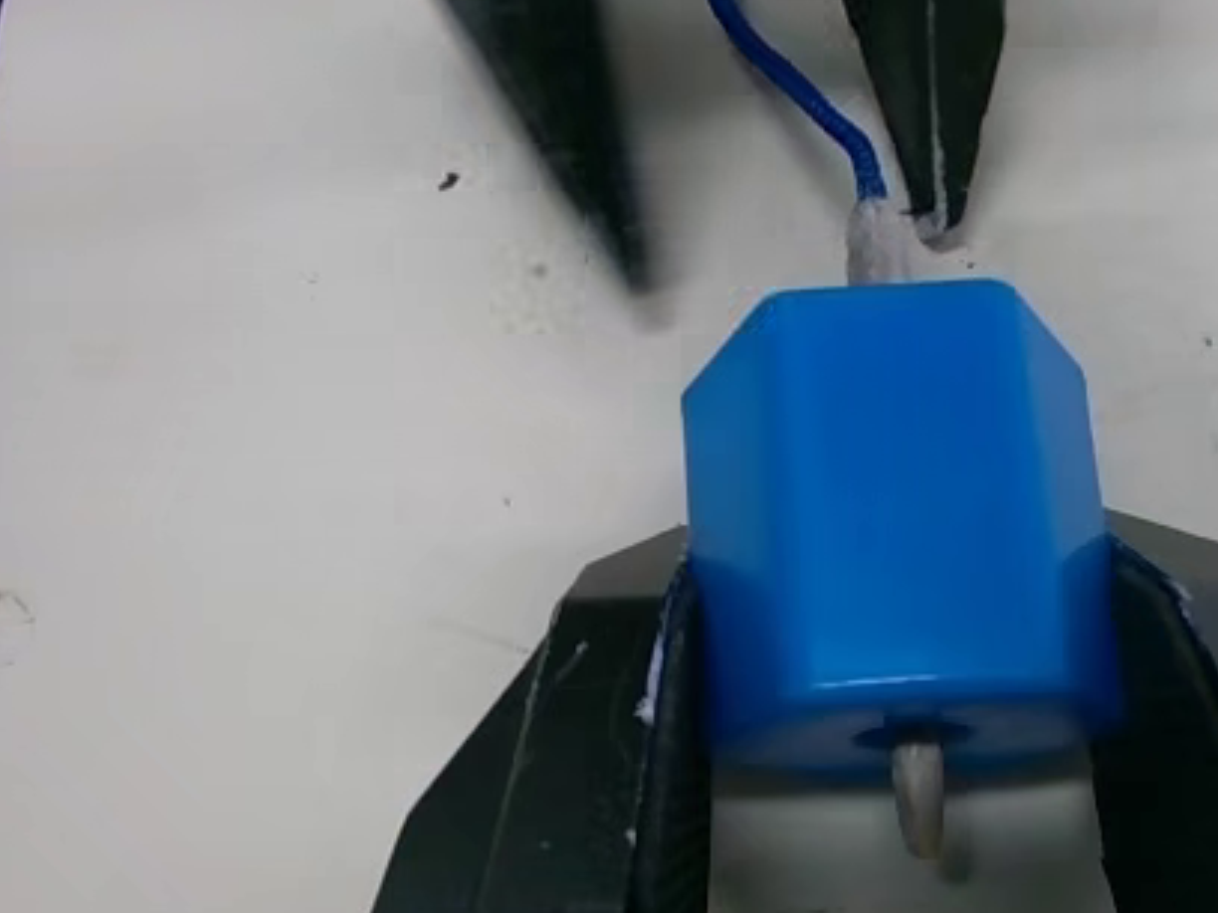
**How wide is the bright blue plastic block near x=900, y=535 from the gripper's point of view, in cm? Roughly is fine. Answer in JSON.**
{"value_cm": 3}

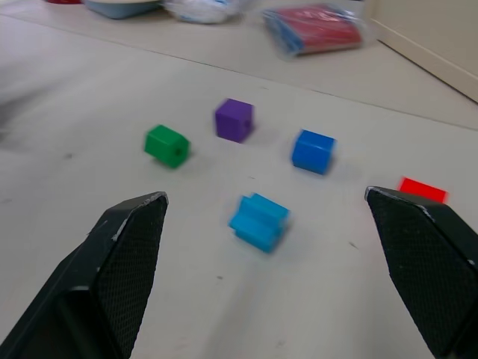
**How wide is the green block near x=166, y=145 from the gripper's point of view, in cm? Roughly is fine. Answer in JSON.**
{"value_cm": 4}

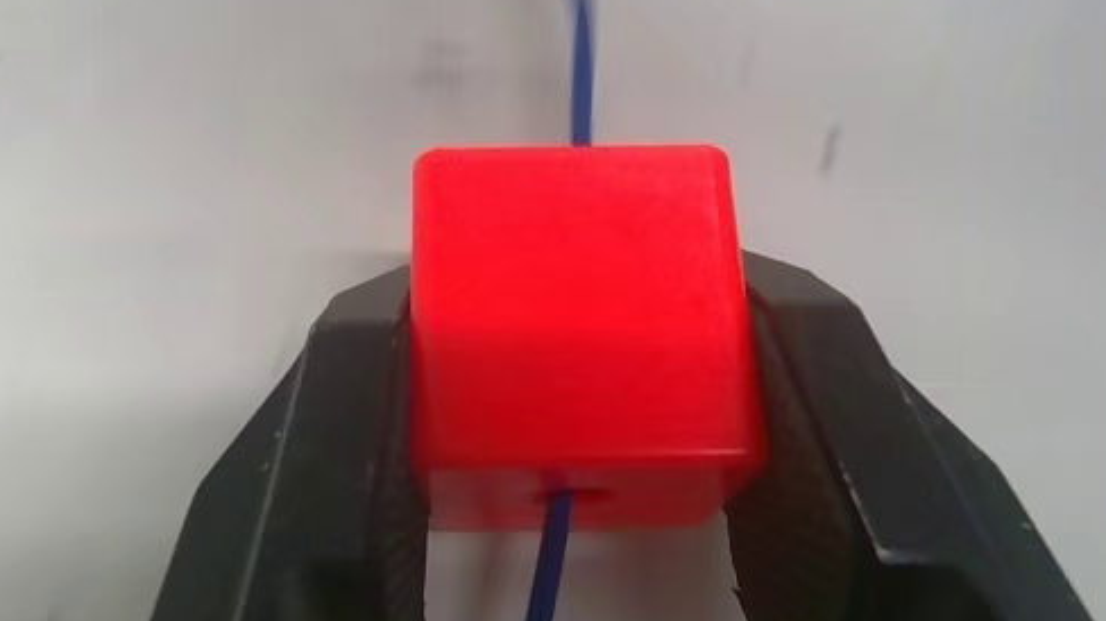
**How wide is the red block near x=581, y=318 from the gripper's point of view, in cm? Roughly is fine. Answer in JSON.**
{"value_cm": 3}

